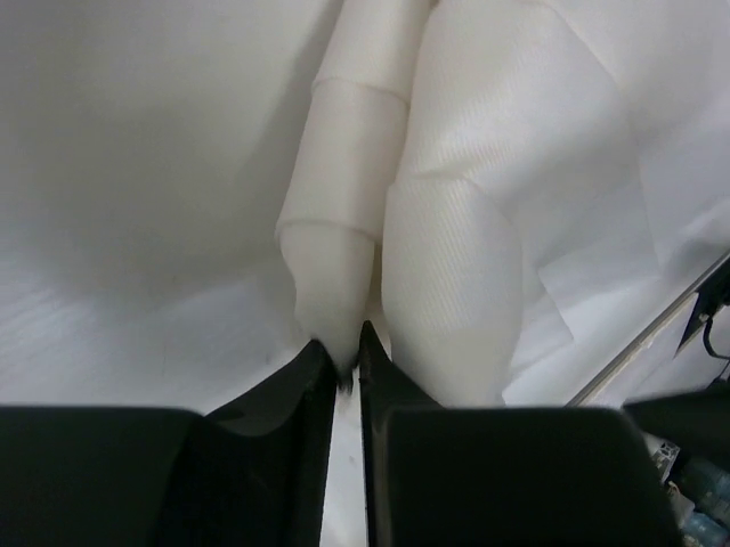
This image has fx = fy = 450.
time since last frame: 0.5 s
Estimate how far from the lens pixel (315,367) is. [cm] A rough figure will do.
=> 10
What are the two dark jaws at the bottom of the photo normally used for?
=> Grasping and moving objects
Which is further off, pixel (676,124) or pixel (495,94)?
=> pixel (676,124)
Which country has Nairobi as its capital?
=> Kenya
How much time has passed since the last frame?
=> 0.5 seconds
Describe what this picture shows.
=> Two black fingers pinch a fold of white, finely textured fabric over a pale surface, with some clutter at the lower right.
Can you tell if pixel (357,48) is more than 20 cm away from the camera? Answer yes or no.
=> No.
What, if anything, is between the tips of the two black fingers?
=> The tips are pinching the end of a fold of white fabric.
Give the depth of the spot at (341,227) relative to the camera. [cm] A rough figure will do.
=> 13
